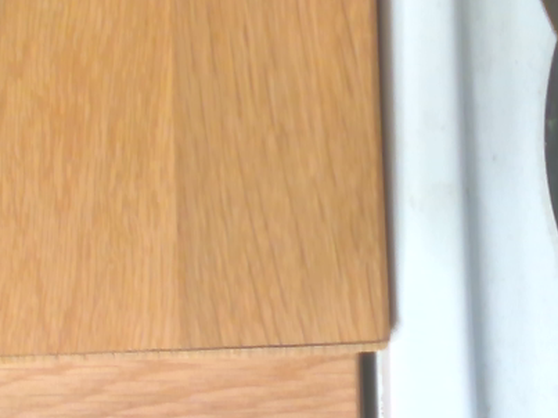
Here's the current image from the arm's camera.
Less than 0.5 meters from the camera: is that where the spot at pixel (76, 7) is?
(A) No
(B) Yes
(B)
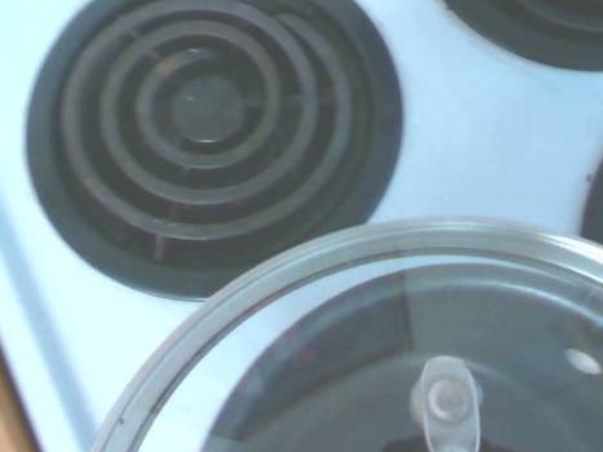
Less than 0.2 meters from the camera: is that where the spot at pixel (44, 379) is?
(A) Yes
(B) No
(B)
